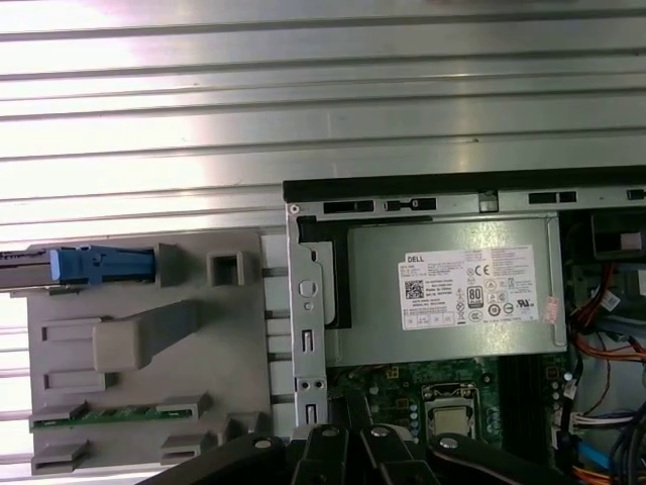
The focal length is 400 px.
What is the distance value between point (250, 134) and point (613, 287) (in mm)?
372

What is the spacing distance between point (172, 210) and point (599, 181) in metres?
0.336

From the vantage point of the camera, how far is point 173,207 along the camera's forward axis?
378 mm

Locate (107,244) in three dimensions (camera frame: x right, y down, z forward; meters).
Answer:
(-0.201, -0.003, 0.370)

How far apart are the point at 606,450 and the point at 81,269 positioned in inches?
16.69

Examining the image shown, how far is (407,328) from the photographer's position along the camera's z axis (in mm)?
221

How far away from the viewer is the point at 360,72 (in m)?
0.386

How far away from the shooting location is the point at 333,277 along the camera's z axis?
20.9cm

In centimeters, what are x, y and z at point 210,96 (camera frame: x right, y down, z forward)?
(-10.9, -14.5, 38.1)

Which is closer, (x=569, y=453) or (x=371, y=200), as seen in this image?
(x=371, y=200)

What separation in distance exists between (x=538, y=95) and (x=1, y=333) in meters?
0.564

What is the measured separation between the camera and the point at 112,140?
14.89 inches

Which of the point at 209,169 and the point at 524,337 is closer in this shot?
the point at 524,337

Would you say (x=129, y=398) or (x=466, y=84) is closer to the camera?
(x=129, y=398)

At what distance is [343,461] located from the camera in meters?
0.093

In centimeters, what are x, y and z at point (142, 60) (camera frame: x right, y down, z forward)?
(-17.4, -18.0, 38.1)

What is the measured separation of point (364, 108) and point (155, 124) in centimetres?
20.1

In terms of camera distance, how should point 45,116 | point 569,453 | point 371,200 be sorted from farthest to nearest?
point 45,116 → point 569,453 → point 371,200

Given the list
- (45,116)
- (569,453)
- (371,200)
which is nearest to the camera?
(371,200)

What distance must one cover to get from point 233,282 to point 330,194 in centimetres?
18.0

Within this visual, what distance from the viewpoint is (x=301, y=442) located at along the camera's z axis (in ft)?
0.358

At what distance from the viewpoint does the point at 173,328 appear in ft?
1.008

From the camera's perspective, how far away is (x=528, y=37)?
39.0 cm
